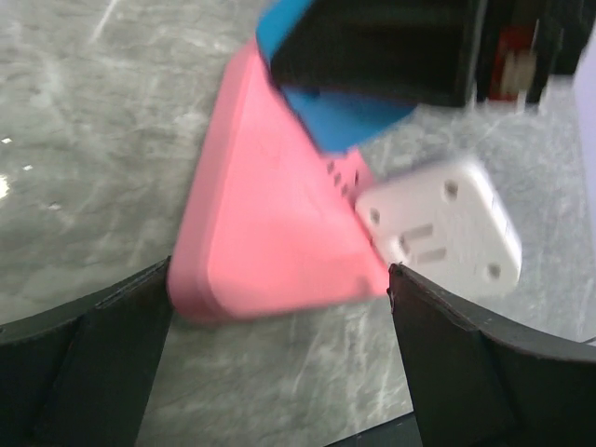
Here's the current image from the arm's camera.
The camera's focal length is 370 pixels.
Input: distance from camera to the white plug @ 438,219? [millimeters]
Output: 142 millimeters.
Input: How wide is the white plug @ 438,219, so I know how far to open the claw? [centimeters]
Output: 4.9 centimeters.
